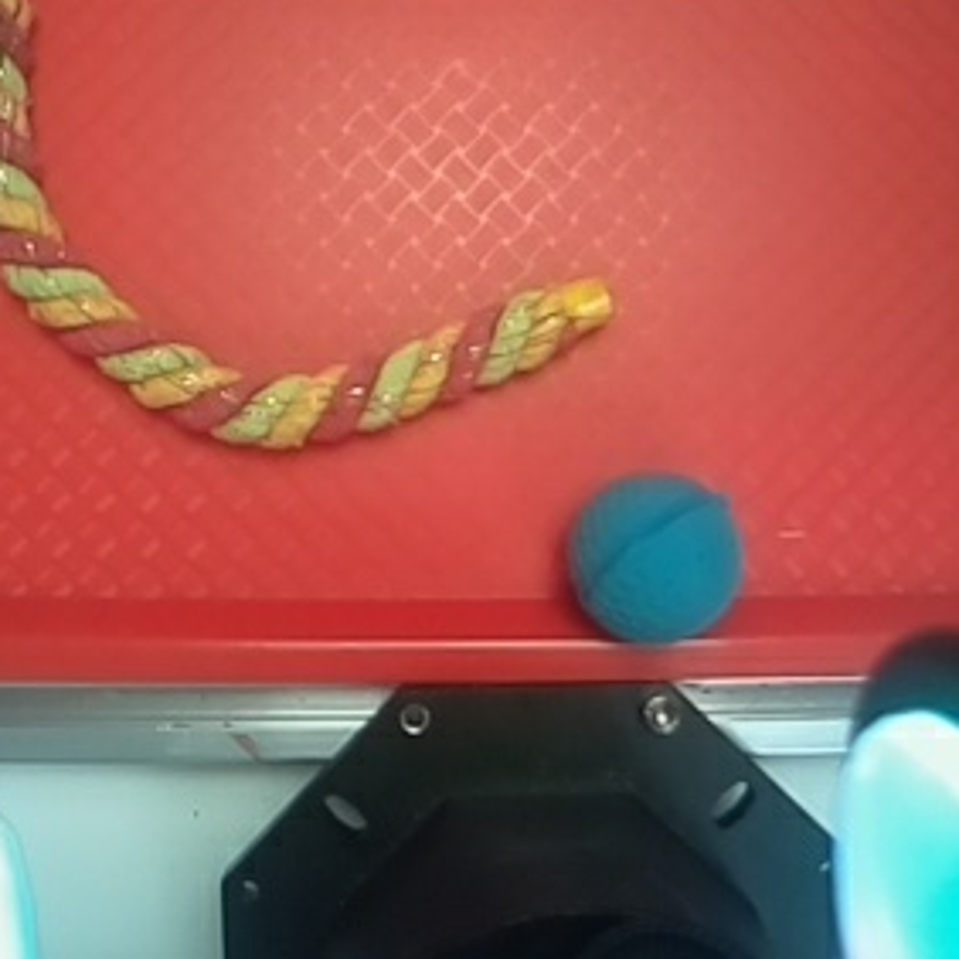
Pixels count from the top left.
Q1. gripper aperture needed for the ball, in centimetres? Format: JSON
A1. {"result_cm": 3.9}

